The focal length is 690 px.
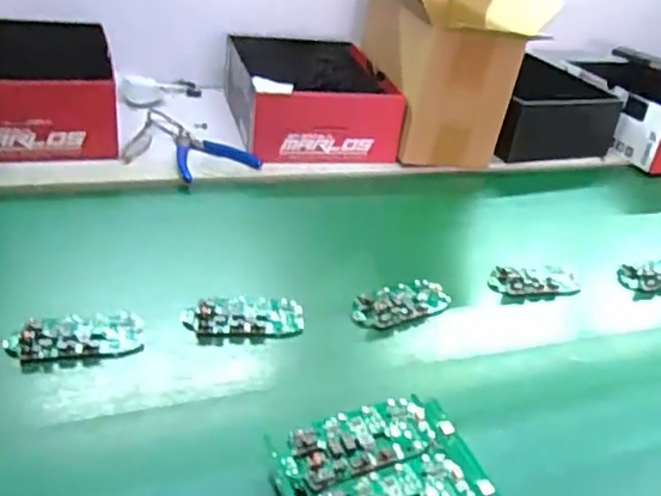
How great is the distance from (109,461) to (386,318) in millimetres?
254

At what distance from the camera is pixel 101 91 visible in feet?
2.406

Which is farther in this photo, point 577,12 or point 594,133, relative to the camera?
point 577,12

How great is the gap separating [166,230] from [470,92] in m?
0.378

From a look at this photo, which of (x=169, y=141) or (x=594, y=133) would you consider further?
(x=594, y=133)

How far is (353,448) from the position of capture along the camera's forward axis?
42.2 cm

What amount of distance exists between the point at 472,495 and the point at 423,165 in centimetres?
49.7

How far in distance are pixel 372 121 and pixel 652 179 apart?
0.432 m

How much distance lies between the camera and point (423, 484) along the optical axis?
0.407 meters

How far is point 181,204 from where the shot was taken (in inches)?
29.17

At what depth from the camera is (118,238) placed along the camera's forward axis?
0.681 m

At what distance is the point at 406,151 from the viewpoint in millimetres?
830

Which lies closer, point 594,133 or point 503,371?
point 503,371

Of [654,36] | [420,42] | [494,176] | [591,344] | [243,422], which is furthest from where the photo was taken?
[654,36]

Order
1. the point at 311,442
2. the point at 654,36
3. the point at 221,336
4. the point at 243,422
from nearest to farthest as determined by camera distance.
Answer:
the point at 311,442 < the point at 243,422 < the point at 221,336 < the point at 654,36

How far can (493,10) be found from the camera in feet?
2.849

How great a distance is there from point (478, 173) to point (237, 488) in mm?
560

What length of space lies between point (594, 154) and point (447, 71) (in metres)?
0.288

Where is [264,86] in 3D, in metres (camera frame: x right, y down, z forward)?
(-0.087, -0.215, 0.927)

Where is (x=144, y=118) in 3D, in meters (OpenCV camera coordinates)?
(-0.228, -0.158, 0.856)

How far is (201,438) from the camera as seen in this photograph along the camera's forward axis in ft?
1.551

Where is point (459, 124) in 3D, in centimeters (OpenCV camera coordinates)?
(15.4, -14.6, 81.8)

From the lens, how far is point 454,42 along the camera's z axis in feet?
2.502
